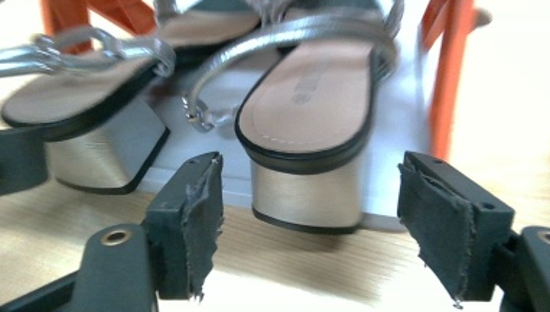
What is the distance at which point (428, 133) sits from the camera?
0.563 ft

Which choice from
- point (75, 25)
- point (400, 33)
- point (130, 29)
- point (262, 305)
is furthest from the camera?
point (130, 29)

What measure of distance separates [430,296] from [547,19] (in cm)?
25.4

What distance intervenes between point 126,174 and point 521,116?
0.228 metres

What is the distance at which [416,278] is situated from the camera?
134 mm

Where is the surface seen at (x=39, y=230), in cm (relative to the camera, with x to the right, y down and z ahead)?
(-13.1, 4.1, 17.7)

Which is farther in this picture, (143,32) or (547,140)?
(143,32)

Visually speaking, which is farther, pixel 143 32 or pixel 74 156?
pixel 143 32

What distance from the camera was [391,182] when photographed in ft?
0.509

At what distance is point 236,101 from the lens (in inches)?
8.35

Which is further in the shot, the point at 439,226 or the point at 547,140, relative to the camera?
the point at 547,140

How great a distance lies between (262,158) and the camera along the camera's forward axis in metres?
0.110

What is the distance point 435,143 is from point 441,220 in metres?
0.085

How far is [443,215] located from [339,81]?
0.235ft

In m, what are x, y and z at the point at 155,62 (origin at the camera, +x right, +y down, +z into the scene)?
(-0.060, -0.047, 0.159)

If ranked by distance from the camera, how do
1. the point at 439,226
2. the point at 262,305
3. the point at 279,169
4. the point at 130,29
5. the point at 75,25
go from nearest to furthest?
the point at 439,226
the point at 279,169
the point at 262,305
the point at 75,25
the point at 130,29

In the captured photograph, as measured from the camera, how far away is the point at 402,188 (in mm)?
101

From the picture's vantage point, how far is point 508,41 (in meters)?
0.231

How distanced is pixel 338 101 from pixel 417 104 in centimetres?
9.4

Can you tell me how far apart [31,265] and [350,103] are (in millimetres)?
178

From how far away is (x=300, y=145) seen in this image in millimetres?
106

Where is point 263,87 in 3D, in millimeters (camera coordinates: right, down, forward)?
(-5, -29, 132)

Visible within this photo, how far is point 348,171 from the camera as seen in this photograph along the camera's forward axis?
115 millimetres
